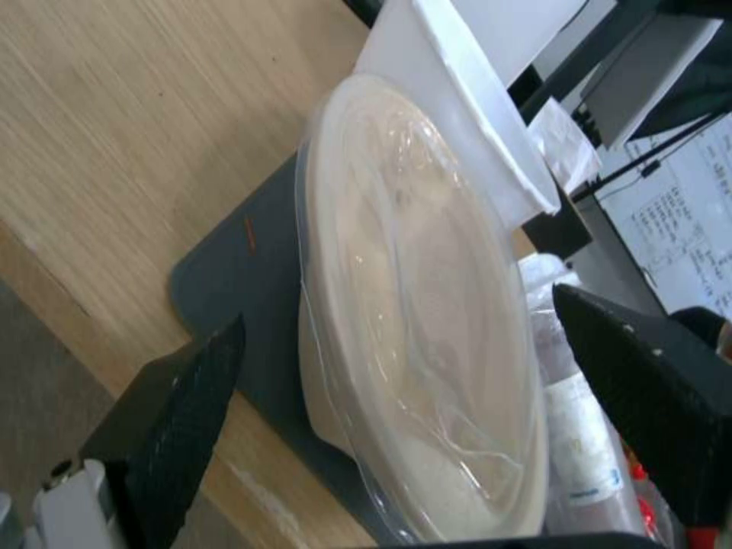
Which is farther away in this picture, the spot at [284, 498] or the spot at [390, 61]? the spot at [390, 61]
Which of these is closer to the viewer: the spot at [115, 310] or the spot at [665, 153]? the spot at [115, 310]
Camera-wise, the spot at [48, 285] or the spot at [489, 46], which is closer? the spot at [48, 285]
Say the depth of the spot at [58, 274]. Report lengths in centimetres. 13.1 cm
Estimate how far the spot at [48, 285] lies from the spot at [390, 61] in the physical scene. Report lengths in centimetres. 23.6 cm
